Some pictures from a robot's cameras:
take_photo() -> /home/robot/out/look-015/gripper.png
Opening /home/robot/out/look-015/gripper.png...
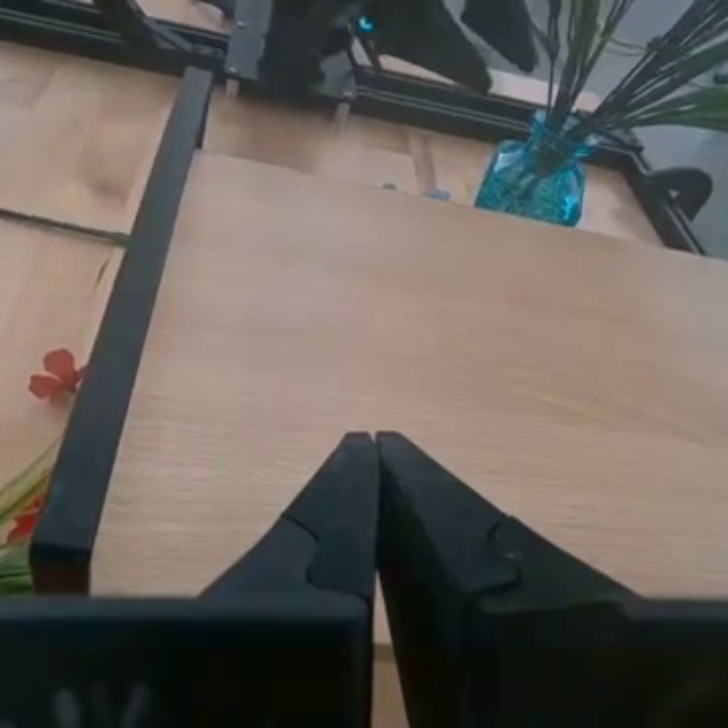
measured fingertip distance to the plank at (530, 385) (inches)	5
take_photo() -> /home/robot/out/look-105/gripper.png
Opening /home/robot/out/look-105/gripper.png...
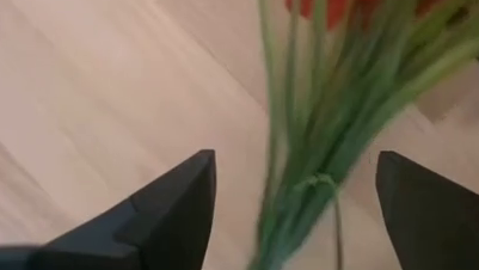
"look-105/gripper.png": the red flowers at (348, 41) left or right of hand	right
